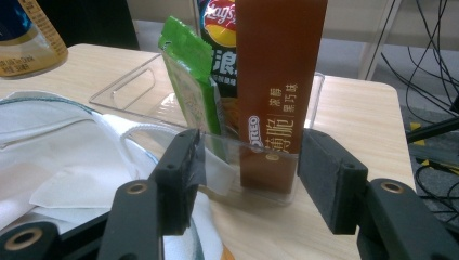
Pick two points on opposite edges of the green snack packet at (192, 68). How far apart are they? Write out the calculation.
Real span ~ 12.2 cm
Opposite edges: (175, 18), (215, 133)
Apparent span = sqrt((215 - 175)**2 + (133 - 18)**2) = 122 px
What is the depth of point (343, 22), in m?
1.341
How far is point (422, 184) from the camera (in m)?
1.069
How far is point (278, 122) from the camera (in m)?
0.191
